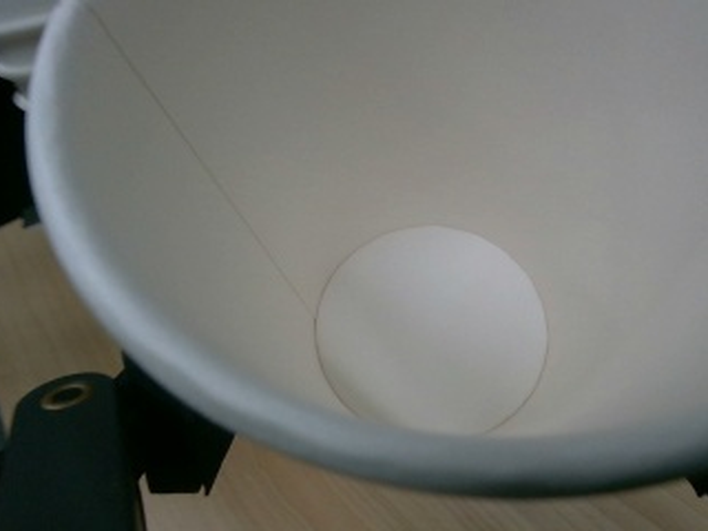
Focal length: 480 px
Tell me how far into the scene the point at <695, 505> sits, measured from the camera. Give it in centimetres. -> It's about 22.6 cm away.
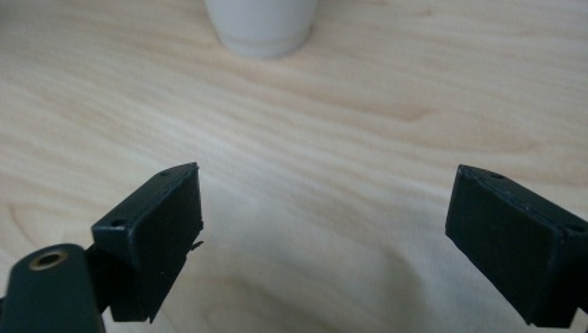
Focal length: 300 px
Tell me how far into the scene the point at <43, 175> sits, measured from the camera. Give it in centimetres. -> It's about 13.6 cm away.
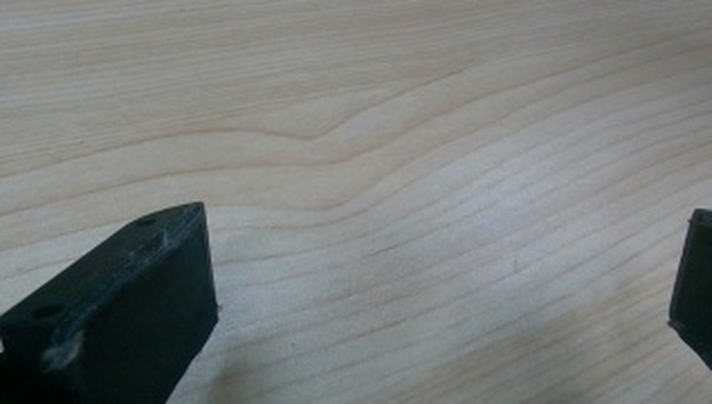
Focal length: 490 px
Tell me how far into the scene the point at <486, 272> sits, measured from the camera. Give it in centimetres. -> It's about 12.0 cm away.
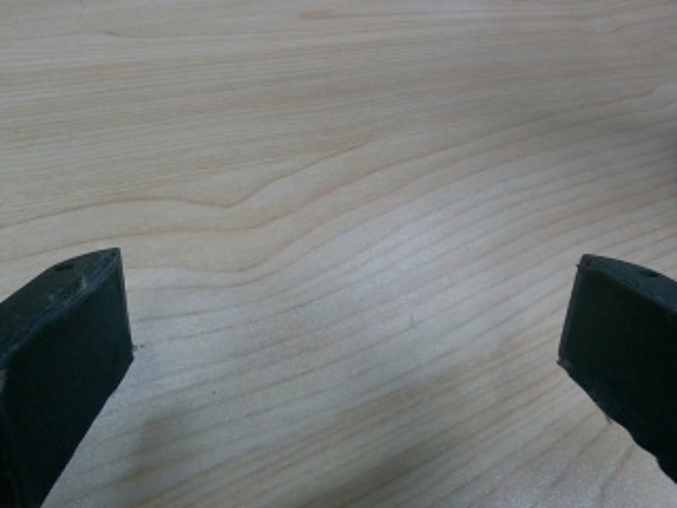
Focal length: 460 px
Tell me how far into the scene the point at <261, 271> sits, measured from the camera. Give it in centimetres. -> It's about 13.5 cm away.
